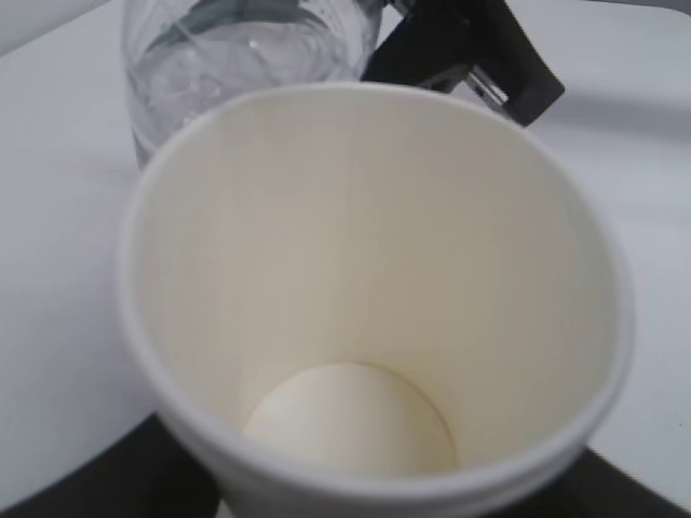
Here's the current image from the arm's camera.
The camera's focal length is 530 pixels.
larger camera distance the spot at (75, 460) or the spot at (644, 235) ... The spot at (644, 235)
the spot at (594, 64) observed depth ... 44 cm
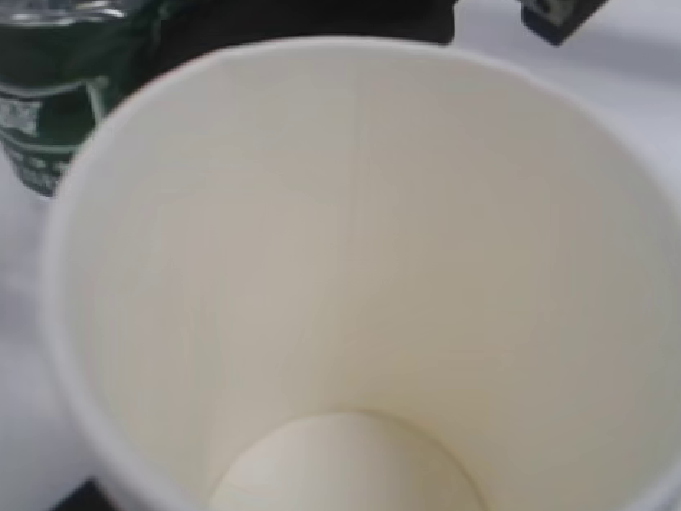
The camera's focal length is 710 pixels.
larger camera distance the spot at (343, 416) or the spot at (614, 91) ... The spot at (614, 91)
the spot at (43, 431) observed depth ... 20 cm
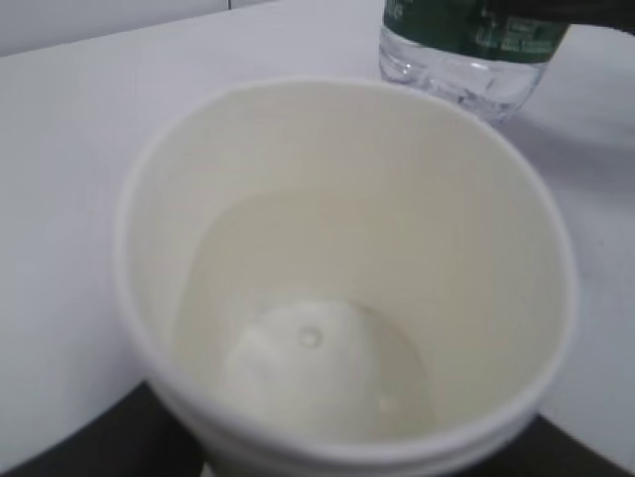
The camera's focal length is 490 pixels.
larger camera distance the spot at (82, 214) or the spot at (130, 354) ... The spot at (82, 214)
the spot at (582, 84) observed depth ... 35 cm
